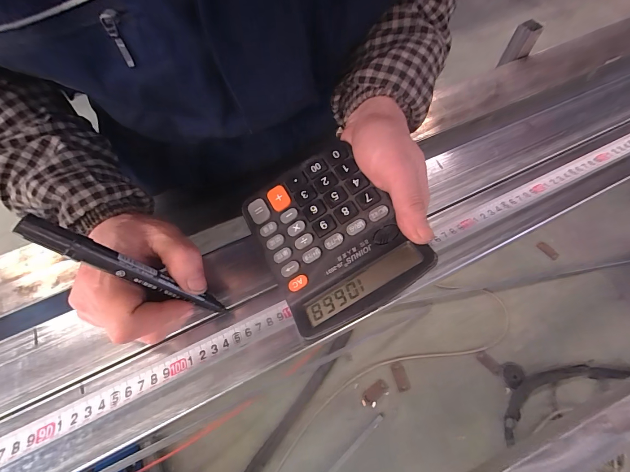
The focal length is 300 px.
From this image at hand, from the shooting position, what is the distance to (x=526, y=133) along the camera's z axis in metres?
0.364

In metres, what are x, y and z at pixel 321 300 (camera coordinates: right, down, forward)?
(0.005, 0.051, 0.240)

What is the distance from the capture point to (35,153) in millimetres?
254

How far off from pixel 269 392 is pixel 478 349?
0.757m

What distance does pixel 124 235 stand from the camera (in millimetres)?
222

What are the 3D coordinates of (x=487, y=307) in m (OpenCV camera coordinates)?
(0.659, 0.275, 1.159)

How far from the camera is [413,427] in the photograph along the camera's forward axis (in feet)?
3.226

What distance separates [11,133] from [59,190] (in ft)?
0.302

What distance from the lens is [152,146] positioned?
1.146 feet

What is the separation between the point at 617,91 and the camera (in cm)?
41.9

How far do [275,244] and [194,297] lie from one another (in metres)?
0.077

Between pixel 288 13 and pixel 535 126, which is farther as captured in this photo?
pixel 535 126

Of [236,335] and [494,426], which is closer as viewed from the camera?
[236,335]

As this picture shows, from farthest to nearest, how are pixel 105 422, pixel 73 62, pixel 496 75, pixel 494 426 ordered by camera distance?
pixel 494 426
pixel 496 75
pixel 105 422
pixel 73 62

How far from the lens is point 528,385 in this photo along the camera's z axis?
1.016 meters

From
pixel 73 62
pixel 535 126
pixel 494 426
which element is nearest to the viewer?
pixel 73 62

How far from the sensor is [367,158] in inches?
9.42

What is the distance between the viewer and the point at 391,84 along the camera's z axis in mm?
244

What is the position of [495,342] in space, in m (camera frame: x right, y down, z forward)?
(0.652, 0.386, 1.094)

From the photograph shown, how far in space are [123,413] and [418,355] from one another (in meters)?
1.055

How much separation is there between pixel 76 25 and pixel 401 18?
237mm

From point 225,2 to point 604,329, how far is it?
1617 mm

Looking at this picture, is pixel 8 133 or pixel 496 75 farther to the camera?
pixel 496 75
